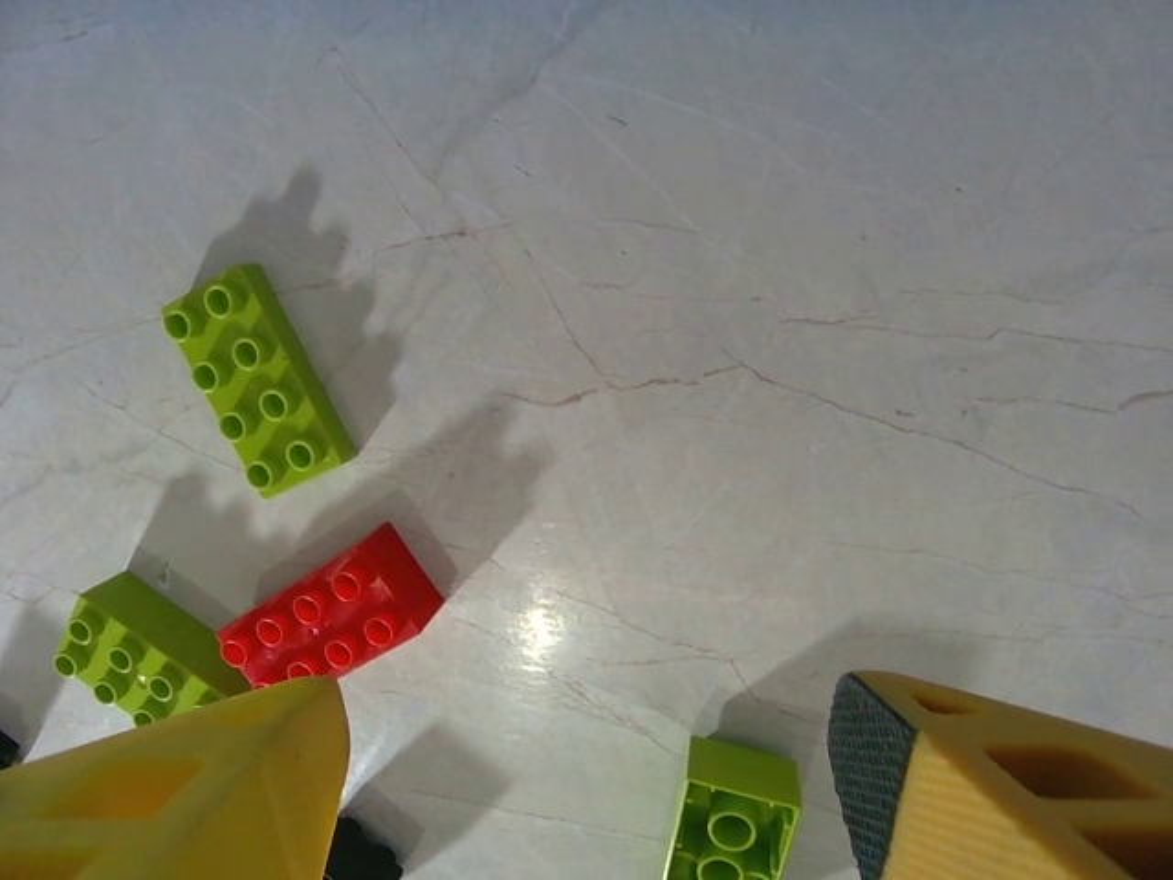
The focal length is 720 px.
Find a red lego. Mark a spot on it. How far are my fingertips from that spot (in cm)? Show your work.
Where the fingertips would meet: at (589, 713), depth ≈ 9.3 cm
Red lego: at (369, 600), depth ≈ 20.8 cm
Ahead = object depth - fingertip depth = 20.8 - 9.3 = 11.5 cm
Right of the fingertips ≈ -6.2 cm
Down from the fingertips ≈ 1.1 cm
Distance = √(ahead² + right² + down²) = √(11.5² + (-6.2)² + 1.1²) = 13.1 cm
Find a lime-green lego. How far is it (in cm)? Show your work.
Pixel: (230, 325)
Edge pixels: (206, 285), (306, 479)
Size in the image = √((306 - 206)² + (479 - 285)²) = 218 px
True size ≈ 6.1 cm
Distance from the camera = focal length · true size / size in the image = 720 · 6.1 / 218 = 20.1 cm
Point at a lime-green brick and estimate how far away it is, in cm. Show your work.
Pixel: (743, 796)
Edge pixels: (681, 807), (792, 830)
Size in the image = √((792 - 681)² + (830 - 807)²) = 113 px
True size ≈ 3.1 cm
Distance from the camera = focal length · true size / size in the image = 720 · 3.1 / 113 = 19.8 cm
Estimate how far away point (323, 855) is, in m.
0.087
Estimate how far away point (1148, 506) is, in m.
0.177
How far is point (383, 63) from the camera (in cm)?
18.7
